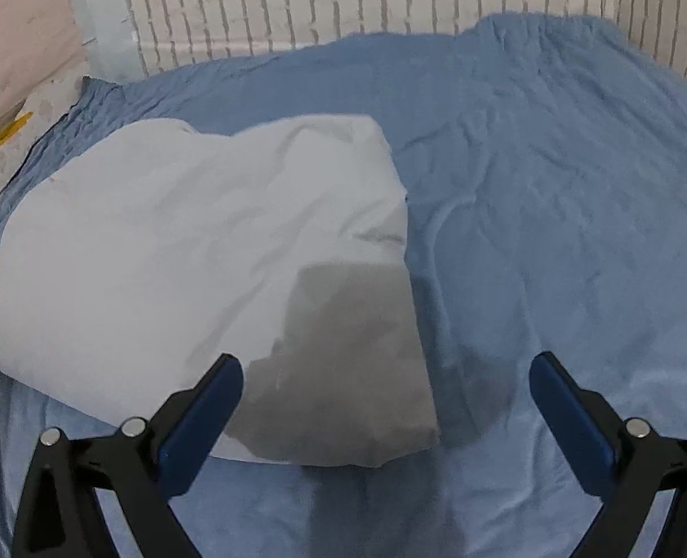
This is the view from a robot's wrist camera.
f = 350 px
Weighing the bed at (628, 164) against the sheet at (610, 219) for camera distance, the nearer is the sheet.
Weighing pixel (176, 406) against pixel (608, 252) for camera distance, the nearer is pixel (176, 406).
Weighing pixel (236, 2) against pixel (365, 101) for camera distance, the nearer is pixel (365, 101).
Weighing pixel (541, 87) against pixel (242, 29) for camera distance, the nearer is pixel (541, 87).
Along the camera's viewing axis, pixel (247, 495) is 188 mm out.
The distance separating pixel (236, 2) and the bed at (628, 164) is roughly 1259 mm.
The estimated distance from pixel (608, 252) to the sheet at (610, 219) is 59 mm.
